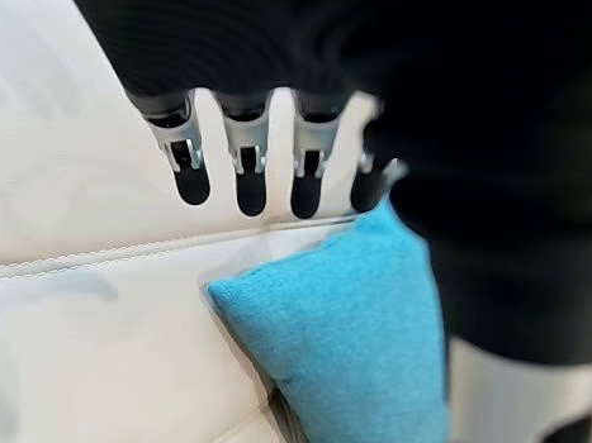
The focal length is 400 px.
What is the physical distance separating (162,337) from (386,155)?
0.270 m

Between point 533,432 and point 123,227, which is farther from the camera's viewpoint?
point 123,227

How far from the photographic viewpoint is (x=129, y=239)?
0.281 metres

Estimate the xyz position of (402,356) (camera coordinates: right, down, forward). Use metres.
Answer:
(0.100, 0.127, 0.360)

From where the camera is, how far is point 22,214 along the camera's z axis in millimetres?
247

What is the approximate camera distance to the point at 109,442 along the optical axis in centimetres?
26.7

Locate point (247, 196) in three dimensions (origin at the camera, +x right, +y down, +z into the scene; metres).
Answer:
(-0.023, -0.011, 0.191)

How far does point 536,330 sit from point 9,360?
293 millimetres

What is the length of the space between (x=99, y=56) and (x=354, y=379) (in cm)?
31.4

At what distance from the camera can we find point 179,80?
0.097 metres

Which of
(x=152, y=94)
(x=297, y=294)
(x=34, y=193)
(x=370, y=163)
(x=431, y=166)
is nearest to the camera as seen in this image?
(x=431, y=166)

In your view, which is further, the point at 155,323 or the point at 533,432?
the point at 155,323

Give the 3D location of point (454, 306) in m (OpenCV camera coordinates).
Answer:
(0.029, 0.016, 0.071)

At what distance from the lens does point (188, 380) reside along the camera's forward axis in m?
0.306

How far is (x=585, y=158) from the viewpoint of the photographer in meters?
0.050

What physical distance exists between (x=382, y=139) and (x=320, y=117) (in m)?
0.080

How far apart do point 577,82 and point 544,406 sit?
2.12 inches

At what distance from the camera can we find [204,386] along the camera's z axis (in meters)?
0.316

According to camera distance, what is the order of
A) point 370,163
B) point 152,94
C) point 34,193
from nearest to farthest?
1. point 152,94
2. point 370,163
3. point 34,193

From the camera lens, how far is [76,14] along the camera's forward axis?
262mm

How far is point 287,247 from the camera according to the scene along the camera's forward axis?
15.28 inches

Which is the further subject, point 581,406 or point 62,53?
point 62,53

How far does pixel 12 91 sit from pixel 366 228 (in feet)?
1.003
